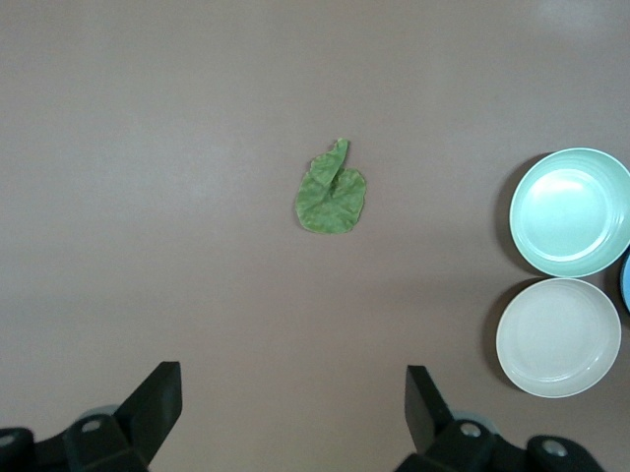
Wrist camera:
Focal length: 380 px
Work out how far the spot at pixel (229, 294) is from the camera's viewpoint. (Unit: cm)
62 centimetres or so.
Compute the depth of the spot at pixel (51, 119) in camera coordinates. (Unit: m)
Estimated at 0.58 metres.
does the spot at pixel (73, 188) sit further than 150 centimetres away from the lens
No.
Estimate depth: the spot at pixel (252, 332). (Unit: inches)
About 25 inches.
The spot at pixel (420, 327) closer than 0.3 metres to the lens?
No.
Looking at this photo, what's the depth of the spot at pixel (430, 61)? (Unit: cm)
About 57 centimetres.
